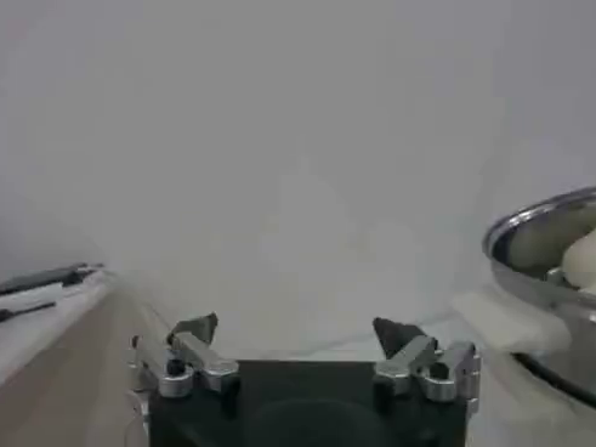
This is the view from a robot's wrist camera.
The distance between the lens and point (90, 337) is 69.8 centimeters.
Measured point to point, point (107, 109) and point (376, 275) are 50.2 centimeters apart.
From the camera's viewpoint, the farther of the steamer located at (571, 316) and point (107, 109) is point (107, 109).
The distance of point (90, 337) from the steamer located at (571, 316) is about 71.7 centimeters.
Point (376, 275) lies at roughly 65.7 centimeters from the camera.
Straight-line distance, point (307, 199) to point (109, 165): 32.3 centimeters.
Seen from the camera, point (307, 199) lies at a depth of 63.1 centimeters.
The camera sees point (109, 165) at a depth of 62.9 centimeters.
